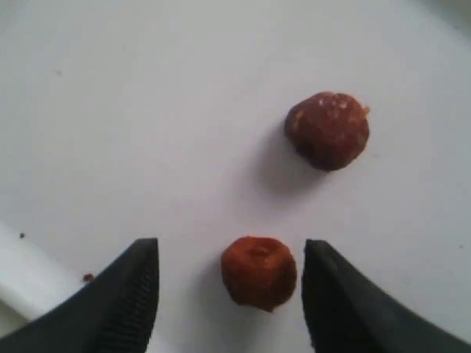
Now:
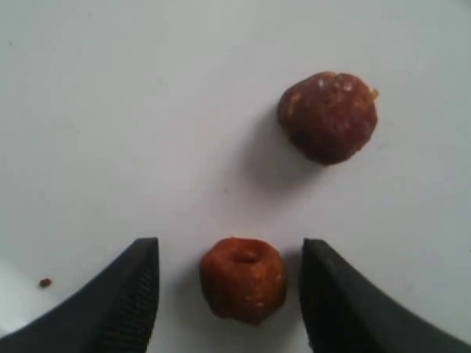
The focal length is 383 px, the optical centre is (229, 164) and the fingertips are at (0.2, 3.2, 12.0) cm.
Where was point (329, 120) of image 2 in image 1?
[328, 132]
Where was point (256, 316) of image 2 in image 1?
[270, 303]
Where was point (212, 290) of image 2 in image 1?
[231, 280]
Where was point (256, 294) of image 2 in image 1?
[269, 283]
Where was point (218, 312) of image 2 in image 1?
[237, 300]
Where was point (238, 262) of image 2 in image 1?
[253, 256]
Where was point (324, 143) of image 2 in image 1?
[324, 152]
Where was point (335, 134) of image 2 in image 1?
[333, 144]
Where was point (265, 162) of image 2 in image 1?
[275, 170]
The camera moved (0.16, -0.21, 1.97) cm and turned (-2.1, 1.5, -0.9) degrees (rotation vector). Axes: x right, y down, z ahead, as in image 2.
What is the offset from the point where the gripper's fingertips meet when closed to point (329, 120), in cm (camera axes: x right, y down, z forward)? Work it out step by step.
Match in image 1: (328, 132)
Lens distortion: small
Without the rotation = (328, 132) rotated by (2.1, -1.5, 0.9) degrees = (318, 120)
Parallax in x = 318 - 329 = -11 px
Pixels from centre = 318 - 229 = 89 px
Depth = (focal length * move right - pixels from centre * move ahead) / parallax = (383 * 0.16 - 89 * 1.97) / (-11) = (61.28 - 175.33) / (-11) = -114.05 / (-11) = 10.4 cm
Right of the camera = (x - centre x) * depth / focal length = (329 - 229) * 10.4 / 383 = 2.7 cm
Down from the camera = (y - centre y) * depth / focal length = (120 - 164) * 10.4 / 383 = -1.2 cm
Offset = (right, down, depth) - fingertips = (2.7, -1.2, 10.4) - (0.2, 3.2, 12.0) = (2.5, -4.4, -1.6) cm
Between the fingers? no
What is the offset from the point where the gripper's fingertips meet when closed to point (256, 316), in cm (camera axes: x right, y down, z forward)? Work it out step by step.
Match in image 1: (270, 303)
Lens distortion: small
Without the rotation = (270, 303) rotated by (2.1, -1.5, 0.9) degrees = (257, 288)
Parallax in y = 288 - 316 = -28 px
Pixels from centre = 288 - 164 = 124 px
Depth = (focal length * move down - pixels from centre * move ahead) / parallax = (383 * (-0.21) - 124 * 1.97) / (-28) = (-80.43 - 244.28) / (-28) = -324.71 / (-28) = 11.6 cm
Right of the camera = (x - centre x) * depth / focal length = (256 - 229) * 11.6 / 383 = 0.8 cm
Down from the camera = (y - centre y) * depth / focal length = (316 - 164) * 11.6 / 383 = 4.6 cm
Offset = (right, down, depth) - fingertips = (0.8, 4.6, 11.6) - (0.2, 3.2, 12.0) = (0.6, 1.4, -0.4) cm
Between the fingers? maybe
